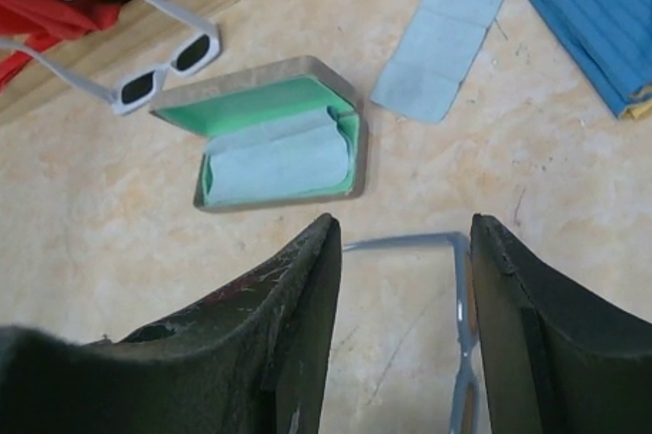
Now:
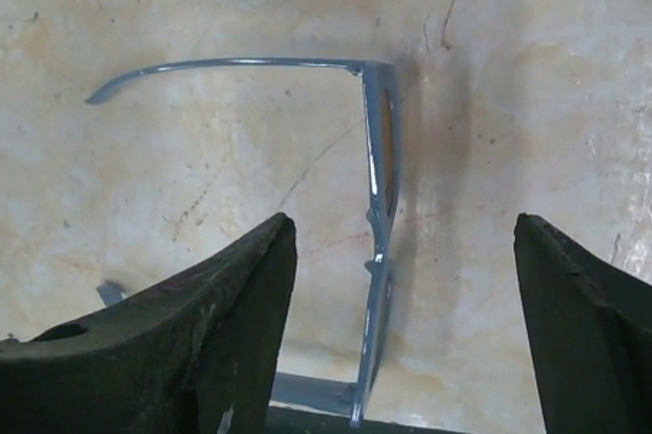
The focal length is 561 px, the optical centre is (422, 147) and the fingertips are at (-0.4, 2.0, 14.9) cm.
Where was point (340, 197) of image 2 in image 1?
[446, 327]
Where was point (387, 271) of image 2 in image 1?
[469, 378]
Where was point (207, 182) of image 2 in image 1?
[359, 319]
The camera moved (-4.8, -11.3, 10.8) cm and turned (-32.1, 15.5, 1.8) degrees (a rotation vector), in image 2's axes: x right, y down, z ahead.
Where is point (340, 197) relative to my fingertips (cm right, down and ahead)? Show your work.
Same point in image 1: (446, 327)
Lens distortion: small
With the camera's turn undone = (446, 327) rotated by (32.1, -15.5, -1.8) degrees = (289, 4)
Parallax in y = 4 - 197 = -193 px
Pixels from centre = 4 - 147 = -143 px
Depth = (focal length * move down - pixels from centre * move ahead) / parallax = (561 * (-11.3) - (-143) * 10.8) / (-193) = (-6339.3 - (-1544.4)) / (-193) = -4794.9 / (-193) = 24.8 cm
Right of the camera = (x - centre x) * depth / focal length = (340 - 422) * 24.8 / 561 = -3.6 cm
Down from the camera = (y - centre y) * depth / focal length = (197 - 147) * 24.8 / 561 = 2.2 cm
Offset = (right, down, depth) - fingertips = (-3.6, 2.2, 24.8) - (-0.4, 2.0, 14.9) = (-3.2, 0.2, 9.9) cm
Between the fingers? no
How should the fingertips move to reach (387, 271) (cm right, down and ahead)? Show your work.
Same point in image 1: (469, 378)
Lens distortion: small
With the camera's turn undone = (469, 378) rotated by (32.1, -15.5, -1.8) degrees = (316, 51)
Parallax in y = 51 - 271 = -220 px
Pixels from centre = 51 - 147 = -96 px
Depth = (focal length * move down - pixels from centre * move ahead) / parallax = (561 * (-11.3) - (-96) * 10.8) / (-220) = (-6339.3 - (-1036.8)) / (-220) = -5302.5 / (-220) = 24.1 cm
Right of the camera = (x - centre x) * depth / focal length = (387 - 422) * 24.1 / 561 = -1.5 cm
Down from the camera = (y - centre y) * depth / focal length = (271 - 147) * 24.1 / 561 = 5.3 cm
Offset = (right, down, depth) - fingertips = (-1.5, 5.3, 24.1) - (-0.4, 2.0, 14.9) = (-1.1, 3.3, 9.2) cm
Between the fingers? no
